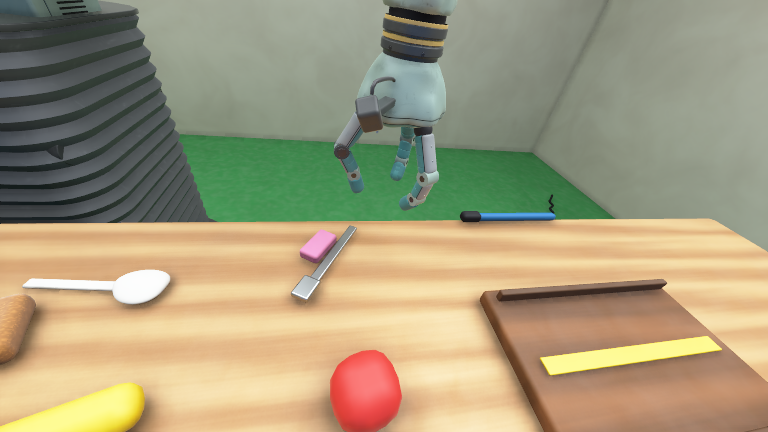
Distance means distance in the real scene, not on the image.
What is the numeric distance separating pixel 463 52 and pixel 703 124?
5.035 ft

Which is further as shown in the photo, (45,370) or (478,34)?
(478,34)

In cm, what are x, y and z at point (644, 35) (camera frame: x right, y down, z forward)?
(176.0, -121.9, 184.9)

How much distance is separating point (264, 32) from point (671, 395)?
7.863 feet

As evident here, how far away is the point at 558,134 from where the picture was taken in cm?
253.3

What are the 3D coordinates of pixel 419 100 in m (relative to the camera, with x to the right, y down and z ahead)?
(0.034, -0.109, 0.258)

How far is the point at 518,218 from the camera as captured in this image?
0.47 meters

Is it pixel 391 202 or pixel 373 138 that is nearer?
pixel 391 202

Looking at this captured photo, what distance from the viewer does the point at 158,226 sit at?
0.36m

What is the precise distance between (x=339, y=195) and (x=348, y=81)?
0.97m

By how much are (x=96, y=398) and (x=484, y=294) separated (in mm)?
347

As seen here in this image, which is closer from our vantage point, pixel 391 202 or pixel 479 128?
pixel 391 202

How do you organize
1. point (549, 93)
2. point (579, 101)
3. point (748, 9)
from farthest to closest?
point (549, 93)
point (579, 101)
point (748, 9)

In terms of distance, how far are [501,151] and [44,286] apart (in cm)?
301.5

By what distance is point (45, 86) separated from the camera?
44.3cm

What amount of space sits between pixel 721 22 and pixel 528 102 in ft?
3.72

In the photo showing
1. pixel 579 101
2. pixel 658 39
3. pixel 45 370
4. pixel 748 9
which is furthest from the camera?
pixel 579 101

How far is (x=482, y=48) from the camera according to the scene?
2148mm

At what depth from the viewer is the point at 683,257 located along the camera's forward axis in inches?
18.01

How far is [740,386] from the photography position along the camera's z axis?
270 millimetres

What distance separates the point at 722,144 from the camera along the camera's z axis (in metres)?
1.49

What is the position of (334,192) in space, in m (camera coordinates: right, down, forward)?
(-0.331, -0.157, 1.830)

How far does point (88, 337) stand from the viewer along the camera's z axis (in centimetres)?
24.7
